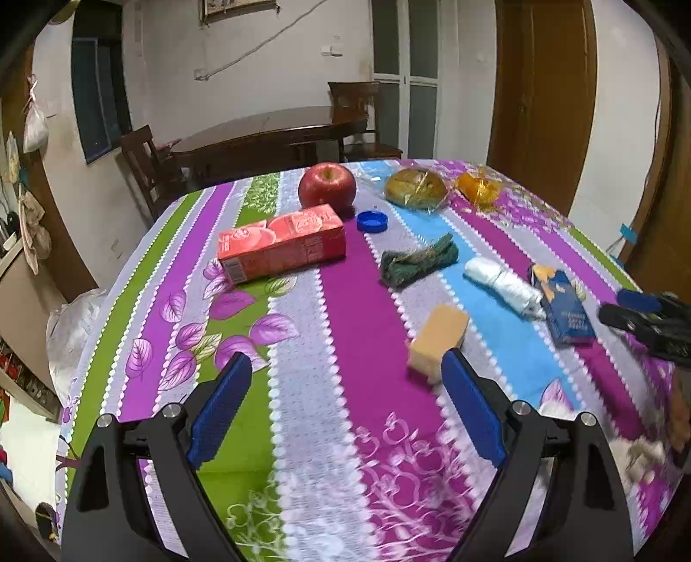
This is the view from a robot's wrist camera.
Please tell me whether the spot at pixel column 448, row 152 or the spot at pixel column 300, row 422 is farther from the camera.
the spot at pixel column 448, row 152
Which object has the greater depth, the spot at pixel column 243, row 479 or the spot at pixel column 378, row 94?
the spot at pixel column 378, row 94
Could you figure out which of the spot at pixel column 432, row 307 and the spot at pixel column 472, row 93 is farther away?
the spot at pixel column 472, row 93
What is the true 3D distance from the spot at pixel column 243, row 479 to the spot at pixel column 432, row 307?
204 mm
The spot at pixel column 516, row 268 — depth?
264 mm
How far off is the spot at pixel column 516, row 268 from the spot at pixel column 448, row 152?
2605 mm
